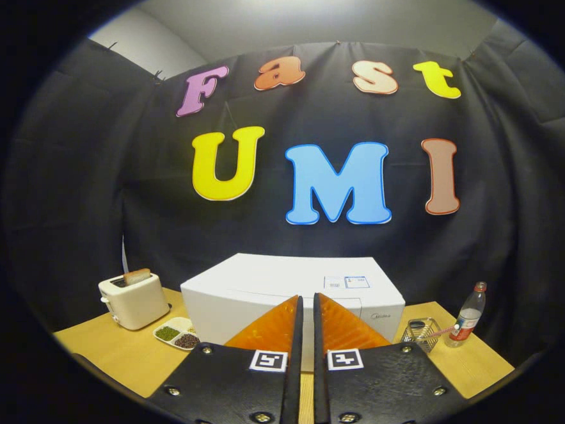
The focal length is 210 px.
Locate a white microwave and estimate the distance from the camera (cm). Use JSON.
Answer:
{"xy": [253, 293], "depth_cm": 32.0}

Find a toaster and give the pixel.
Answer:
(134, 300)

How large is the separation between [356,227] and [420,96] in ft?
2.10

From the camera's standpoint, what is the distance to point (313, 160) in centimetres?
63.2

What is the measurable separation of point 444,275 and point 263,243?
25.21 inches

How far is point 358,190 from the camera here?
23.42 inches

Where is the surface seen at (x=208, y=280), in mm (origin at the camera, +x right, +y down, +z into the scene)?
(-145, 150, 368)

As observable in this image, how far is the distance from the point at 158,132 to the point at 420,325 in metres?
1.28

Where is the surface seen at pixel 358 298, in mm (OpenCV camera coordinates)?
(114, 154, 283)

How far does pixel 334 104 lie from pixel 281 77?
28.9 cm

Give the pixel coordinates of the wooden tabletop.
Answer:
[118, 352]

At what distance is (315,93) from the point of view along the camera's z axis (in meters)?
0.65

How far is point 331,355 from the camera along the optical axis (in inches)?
2.57

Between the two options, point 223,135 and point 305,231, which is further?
point 223,135

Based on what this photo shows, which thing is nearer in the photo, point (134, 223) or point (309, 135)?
point (309, 135)

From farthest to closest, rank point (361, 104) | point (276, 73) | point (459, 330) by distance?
point (276, 73) > point (361, 104) > point (459, 330)

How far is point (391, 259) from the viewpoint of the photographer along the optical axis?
575mm

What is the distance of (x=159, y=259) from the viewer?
77.4cm

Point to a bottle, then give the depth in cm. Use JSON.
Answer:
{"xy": [467, 316], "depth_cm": 26.9}

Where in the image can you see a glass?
(423, 332)

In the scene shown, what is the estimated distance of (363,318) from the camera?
0.841ft

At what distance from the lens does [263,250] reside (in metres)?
0.67
